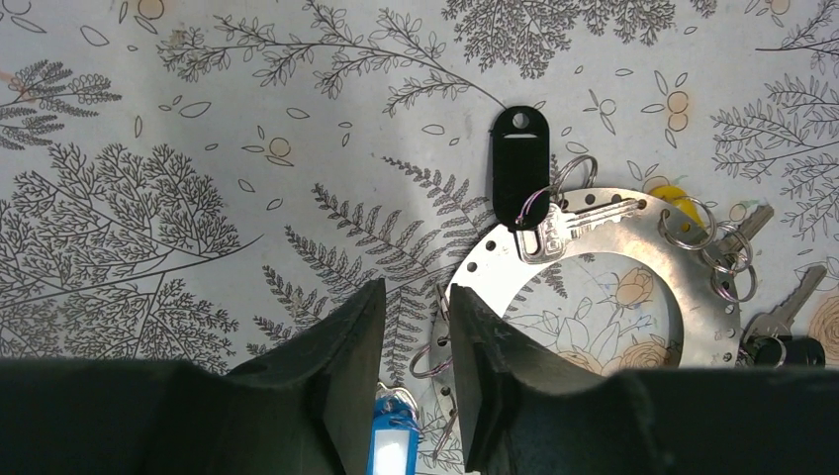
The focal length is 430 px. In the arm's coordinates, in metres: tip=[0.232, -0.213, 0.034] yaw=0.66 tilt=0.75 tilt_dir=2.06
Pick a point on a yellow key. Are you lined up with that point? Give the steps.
Yellow key: at (668, 192)
Spot straight below the gripper: (406, 279)
Error right in the picture ≈ 0.113 m
Error up in the picture ≈ 0.035 m
Picture right, in the arm's axes = (cos(yaw), sin(yaw)) = (cos(0.66), sin(0.66)) = (0.790, 0.613)
Picture up, in the arm's axes = (-sin(yaw), cos(yaw)) = (-0.613, 0.790)
Move = error right × picture right + error up × picture up = 0.113 × (0.790, 0.613) + 0.035 × (-0.613, 0.790) = (0.068, 0.097) m
New position = tip + move = (0.232, -0.213) + (0.068, 0.097) = (0.300, -0.116) m
Distance to move = √(0.068² + 0.097²) = 0.118 m
Lined up (within 0.02 m)? 0.118 ≥ 0.02, so no
